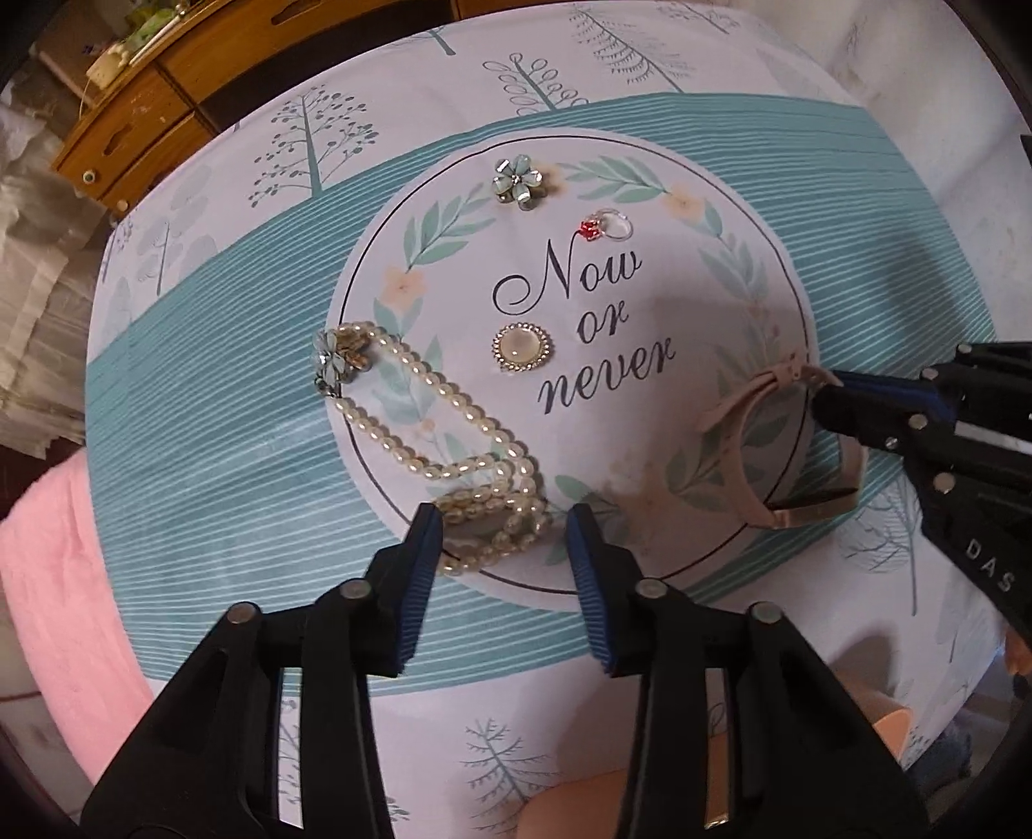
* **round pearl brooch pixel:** (522, 346)
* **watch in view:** Yes.
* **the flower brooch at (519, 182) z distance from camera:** 143 millimeters.
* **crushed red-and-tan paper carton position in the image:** Crushed red-and-tan paper carton not visible.
